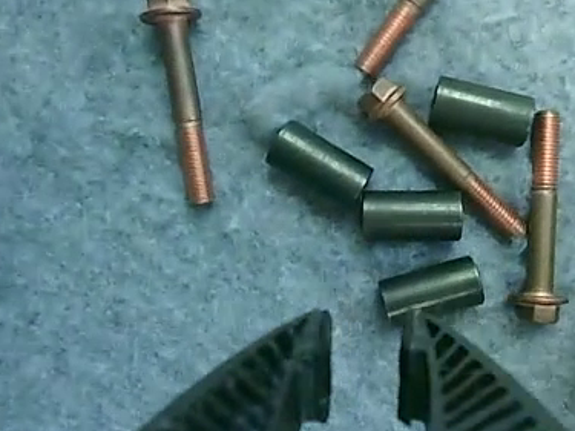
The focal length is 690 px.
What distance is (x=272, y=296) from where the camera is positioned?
253 mm

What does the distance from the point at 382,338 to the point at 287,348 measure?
136mm

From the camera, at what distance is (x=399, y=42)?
0.24 m

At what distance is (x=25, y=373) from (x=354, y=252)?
125 mm

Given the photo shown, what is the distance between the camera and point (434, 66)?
245 mm

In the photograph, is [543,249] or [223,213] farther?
[223,213]

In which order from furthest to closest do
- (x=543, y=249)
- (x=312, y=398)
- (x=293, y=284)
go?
(x=293, y=284), (x=543, y=249), (x=312, y=398)

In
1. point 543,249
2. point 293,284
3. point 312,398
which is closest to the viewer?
point 312,398

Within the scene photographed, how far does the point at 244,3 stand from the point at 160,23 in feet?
0.10

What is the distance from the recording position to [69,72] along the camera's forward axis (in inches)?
10.24

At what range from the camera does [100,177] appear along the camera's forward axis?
0.851 ft

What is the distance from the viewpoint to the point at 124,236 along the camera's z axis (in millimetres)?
259

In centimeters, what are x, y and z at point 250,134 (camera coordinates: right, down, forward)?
(-1.3, -2.9, 25.3)

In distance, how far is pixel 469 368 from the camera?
107 millimetres

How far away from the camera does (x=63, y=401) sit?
0.862 ft

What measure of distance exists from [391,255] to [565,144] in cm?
7.5

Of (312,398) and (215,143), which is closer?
(312,398)

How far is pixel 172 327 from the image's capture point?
25.8 cm

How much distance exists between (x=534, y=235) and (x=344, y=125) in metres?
0.08

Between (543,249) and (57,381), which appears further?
(57,381)

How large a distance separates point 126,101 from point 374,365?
0.13 m

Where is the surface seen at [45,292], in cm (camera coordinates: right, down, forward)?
(-8.5, 2.7, 26.3)

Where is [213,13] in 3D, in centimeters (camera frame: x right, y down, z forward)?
(-2.6, -7.3, 25.4)
